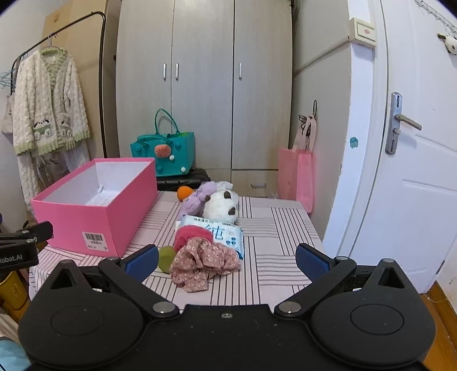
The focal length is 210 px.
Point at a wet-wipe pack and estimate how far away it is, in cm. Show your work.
Location: (226, 233)
Edge pixels: (182, 218), (243, 244)
Size in pixels = sqrt((243 - 182)^2 + (244 - 218)^2) = 66 px
Actual size: about 12.9 cm
Distance from the camera = focal length * actual size / size in pixels = 210 * 12.9 / 66 = 41.0 cm
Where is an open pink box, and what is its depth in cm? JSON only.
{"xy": [94, 211], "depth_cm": 29.9}
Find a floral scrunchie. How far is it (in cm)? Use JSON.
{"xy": [204, 264], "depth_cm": 29.0}
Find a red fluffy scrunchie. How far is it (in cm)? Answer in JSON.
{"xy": [193, 233], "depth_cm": 31.7}
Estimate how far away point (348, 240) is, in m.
0.742
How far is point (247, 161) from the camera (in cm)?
128.9
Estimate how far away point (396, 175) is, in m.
0.604
